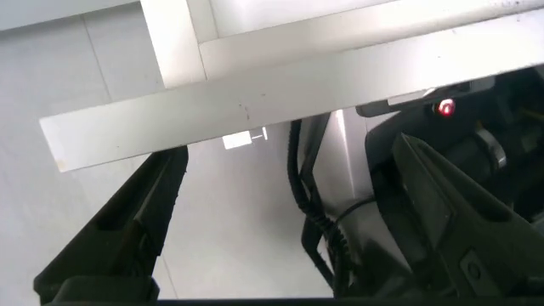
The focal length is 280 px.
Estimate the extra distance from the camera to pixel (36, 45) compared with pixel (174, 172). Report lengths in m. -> 0.43 meters
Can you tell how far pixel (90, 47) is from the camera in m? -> 0.56 meters
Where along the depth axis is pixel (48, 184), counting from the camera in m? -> 0.64 meters
